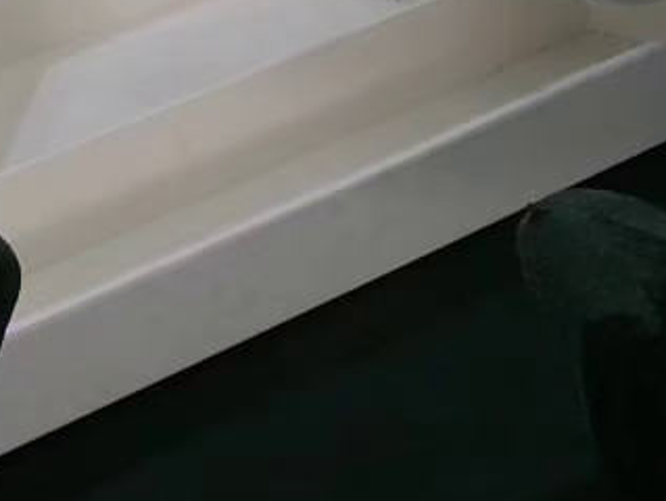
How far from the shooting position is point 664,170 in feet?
0.772

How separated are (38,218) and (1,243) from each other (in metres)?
0.120

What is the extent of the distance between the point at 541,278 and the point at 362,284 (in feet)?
0.395

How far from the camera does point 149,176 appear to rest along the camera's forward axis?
0.716 feet

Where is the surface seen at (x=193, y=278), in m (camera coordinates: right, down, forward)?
(-0.031, 0.006, 0.193)

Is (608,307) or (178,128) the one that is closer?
(608,307)

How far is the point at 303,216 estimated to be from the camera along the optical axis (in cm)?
19.8

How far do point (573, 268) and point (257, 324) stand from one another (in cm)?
12.6

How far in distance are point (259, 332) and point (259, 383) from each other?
14mm

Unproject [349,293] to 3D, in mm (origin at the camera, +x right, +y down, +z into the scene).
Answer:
(4, 10, 220)

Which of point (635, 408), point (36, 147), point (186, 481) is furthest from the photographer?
point (36, 147)

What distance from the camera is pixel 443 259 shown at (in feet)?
0.733

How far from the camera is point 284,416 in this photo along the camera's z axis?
201 mm

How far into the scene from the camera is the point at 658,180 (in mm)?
233

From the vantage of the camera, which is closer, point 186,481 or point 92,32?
point 186,481

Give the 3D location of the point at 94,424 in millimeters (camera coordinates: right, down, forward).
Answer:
(-56, 41, 203)

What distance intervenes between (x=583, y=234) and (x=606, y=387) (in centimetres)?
1.6

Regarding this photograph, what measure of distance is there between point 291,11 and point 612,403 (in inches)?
9.42

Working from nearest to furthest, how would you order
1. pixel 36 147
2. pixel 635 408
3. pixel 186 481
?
pixel 635 408 → pixel 186 481 → pixel 36 147

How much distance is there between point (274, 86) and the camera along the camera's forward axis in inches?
8.82

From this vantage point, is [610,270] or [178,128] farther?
[178,128]

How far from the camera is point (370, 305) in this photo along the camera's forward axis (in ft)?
0.713

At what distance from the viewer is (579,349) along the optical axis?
0.093 meters
